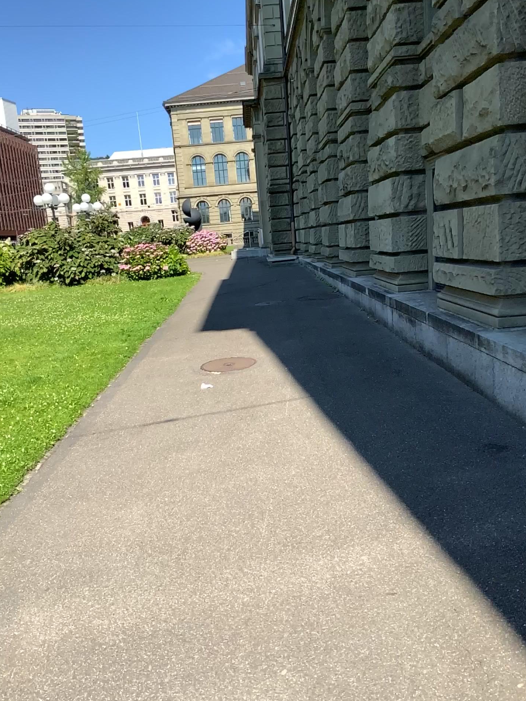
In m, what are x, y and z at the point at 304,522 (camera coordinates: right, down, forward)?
(0.22, 0.92, 3.17)

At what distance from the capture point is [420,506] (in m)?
3.18

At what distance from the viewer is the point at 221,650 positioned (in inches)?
88.8

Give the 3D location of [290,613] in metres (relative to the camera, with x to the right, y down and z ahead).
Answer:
(0.11, 1.08, 2.42)

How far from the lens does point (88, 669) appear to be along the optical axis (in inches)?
87.7

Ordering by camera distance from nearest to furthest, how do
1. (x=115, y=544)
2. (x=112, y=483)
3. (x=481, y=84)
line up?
(x=115, y=544)
(x=112, y=483)
(x=481, y=84)

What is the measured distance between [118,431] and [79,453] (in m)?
0.50

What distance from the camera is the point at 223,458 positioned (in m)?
4.16

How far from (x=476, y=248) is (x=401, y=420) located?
63.5 inches

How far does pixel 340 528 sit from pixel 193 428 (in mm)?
2030

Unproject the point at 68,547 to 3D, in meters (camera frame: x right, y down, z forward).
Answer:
(-1.03, 1.04, 3.13)

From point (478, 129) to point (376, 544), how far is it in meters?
3.48

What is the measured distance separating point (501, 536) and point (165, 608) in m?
1.57

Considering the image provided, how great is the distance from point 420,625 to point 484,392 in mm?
2846

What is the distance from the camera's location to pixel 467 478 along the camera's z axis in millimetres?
3409

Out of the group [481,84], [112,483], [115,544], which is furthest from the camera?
[481,84]

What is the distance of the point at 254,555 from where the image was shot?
2.90 m

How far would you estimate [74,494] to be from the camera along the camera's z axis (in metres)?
3.77

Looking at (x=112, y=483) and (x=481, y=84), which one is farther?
(x=481, y=84)

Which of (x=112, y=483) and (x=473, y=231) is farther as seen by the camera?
(x=473, y=231)

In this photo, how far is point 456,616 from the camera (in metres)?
2.28

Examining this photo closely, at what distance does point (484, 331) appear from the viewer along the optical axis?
4.88 meters

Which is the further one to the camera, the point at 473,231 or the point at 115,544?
the point at 473,231
